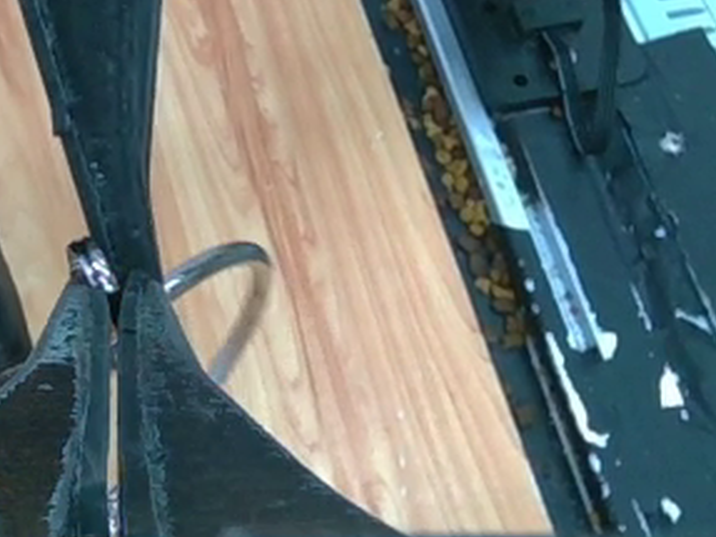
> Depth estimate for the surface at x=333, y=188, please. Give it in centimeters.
45.5 cm.
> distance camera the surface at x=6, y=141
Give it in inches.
Its depth is about 17.6 in.
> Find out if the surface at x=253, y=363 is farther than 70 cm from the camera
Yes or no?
No.
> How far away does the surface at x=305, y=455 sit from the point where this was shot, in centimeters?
Depth: 40.7 cm.
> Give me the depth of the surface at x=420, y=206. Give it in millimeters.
Around 457 mm.
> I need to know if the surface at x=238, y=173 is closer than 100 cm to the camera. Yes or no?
Yes.
